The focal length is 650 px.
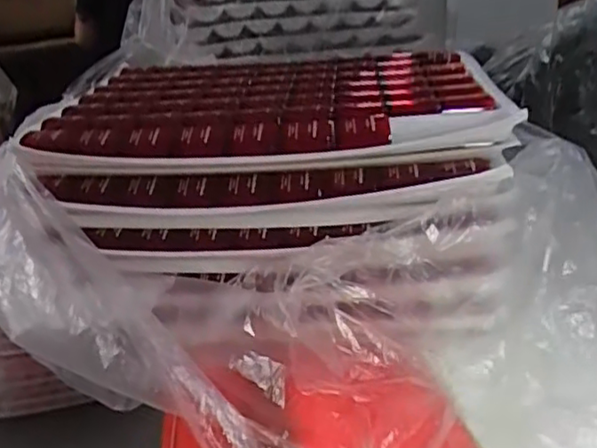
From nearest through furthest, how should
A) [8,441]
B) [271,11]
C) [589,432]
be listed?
[589,432] < [271,11] < [8,441]

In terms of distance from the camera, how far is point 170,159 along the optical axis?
0.480m

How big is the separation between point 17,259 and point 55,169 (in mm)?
83

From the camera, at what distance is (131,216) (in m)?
0.520

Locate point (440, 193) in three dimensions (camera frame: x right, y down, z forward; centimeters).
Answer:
(10.0, -2.2, 47.0)

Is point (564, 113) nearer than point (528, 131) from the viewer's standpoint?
No

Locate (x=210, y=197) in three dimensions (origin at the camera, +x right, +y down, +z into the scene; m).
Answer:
(-0.069, -0.021, 0.509)

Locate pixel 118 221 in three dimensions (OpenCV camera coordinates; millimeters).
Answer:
(-147, -2, 528)

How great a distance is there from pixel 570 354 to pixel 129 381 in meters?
0.317

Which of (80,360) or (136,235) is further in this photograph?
(136,235)

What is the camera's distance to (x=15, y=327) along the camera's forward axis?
50.3 centimetres

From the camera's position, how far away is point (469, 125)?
0.461 metres

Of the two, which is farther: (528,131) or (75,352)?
(528,131)

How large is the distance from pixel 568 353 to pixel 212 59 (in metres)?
0.536

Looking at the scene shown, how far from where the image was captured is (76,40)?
2598mm

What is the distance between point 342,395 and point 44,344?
229 millimetres

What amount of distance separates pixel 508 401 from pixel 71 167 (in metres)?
0.380

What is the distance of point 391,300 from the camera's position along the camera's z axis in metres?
0.493

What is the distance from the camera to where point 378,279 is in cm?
48.8

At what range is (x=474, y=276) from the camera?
0.504 meters

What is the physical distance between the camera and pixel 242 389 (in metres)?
0.448

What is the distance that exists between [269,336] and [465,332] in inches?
7.17

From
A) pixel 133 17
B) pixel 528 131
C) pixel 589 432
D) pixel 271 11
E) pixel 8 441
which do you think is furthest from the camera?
pixel 8 441
